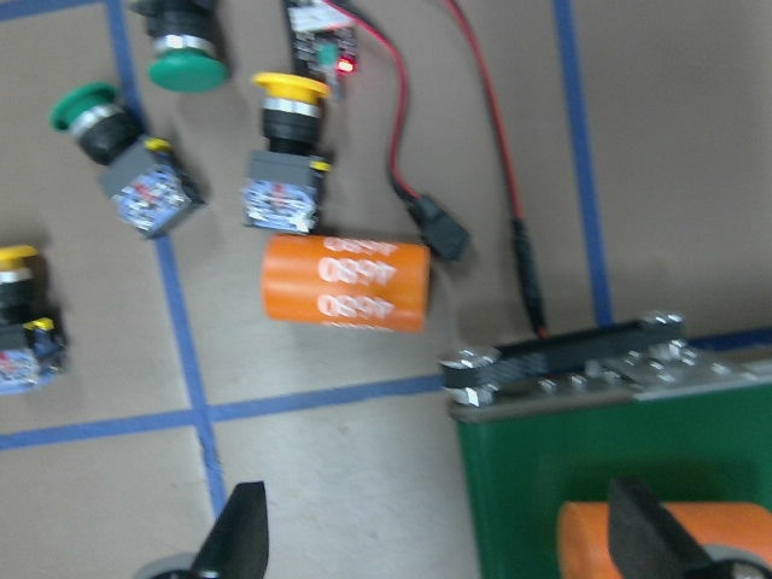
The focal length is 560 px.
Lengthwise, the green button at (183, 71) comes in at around 3.7 centimetres.
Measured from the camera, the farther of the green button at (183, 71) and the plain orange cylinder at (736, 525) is the green button.
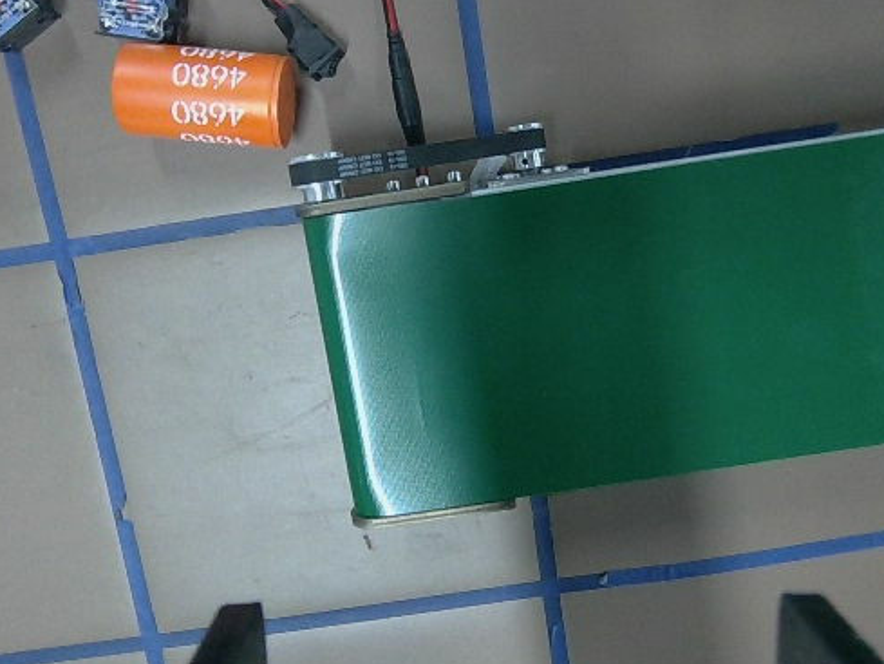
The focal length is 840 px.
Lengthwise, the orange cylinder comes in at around 8.6 centimetres.
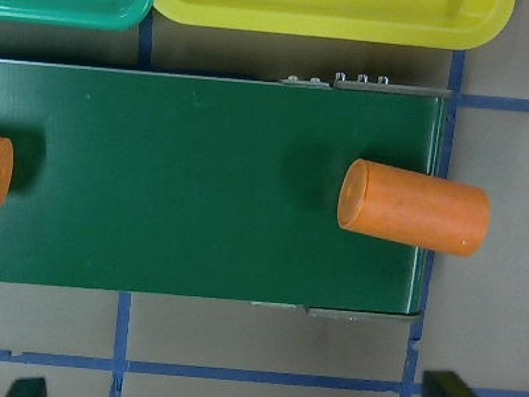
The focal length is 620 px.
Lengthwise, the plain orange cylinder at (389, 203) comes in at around 9.0 centimetres.
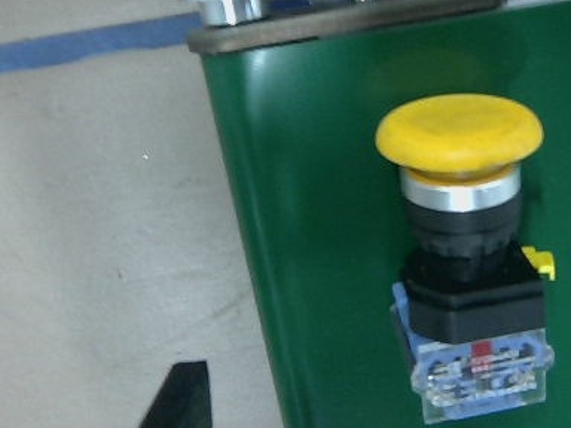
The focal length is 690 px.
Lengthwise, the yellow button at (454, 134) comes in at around 4.0 centimetres.
